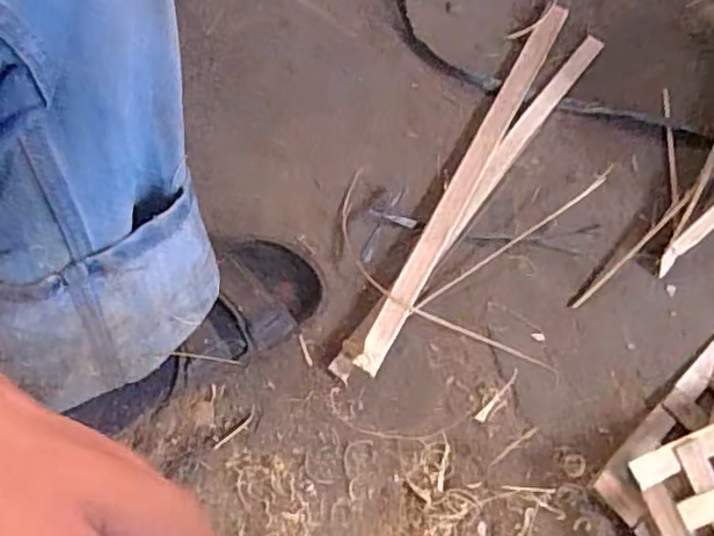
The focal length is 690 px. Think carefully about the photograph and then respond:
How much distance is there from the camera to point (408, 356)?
61.0 cm

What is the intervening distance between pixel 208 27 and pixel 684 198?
486 mm

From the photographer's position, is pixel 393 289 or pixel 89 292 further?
pixel 393 289

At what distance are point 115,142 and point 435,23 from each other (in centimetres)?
44.6

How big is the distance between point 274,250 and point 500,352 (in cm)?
21.9

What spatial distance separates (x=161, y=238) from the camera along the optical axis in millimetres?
417

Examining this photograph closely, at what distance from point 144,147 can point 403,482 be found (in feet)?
1.176

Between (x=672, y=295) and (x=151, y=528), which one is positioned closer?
(x=151, y=528)

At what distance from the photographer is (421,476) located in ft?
1.928

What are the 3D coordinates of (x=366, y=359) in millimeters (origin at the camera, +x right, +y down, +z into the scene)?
(8, 78, 587)

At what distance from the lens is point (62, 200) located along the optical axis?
1.148 ft

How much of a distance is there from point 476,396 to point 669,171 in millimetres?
281

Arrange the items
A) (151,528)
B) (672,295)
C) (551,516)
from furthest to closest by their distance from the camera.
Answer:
(672,295) > (551,516) > (151,528)

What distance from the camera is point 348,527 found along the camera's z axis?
1.880 feet

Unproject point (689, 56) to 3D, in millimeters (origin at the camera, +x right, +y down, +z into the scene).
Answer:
(332, -211, 710)

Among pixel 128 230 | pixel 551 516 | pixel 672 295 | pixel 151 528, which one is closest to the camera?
pixel 151 528

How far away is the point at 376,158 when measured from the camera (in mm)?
658

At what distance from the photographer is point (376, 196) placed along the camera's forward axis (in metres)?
0.644

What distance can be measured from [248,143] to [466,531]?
0.400 meters

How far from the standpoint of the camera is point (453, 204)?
2.112ft

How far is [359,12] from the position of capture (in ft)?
2.346

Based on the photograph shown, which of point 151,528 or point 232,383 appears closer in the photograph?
point 151,528

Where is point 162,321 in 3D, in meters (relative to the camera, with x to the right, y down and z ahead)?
(-0.130, 0.036, 0.459)
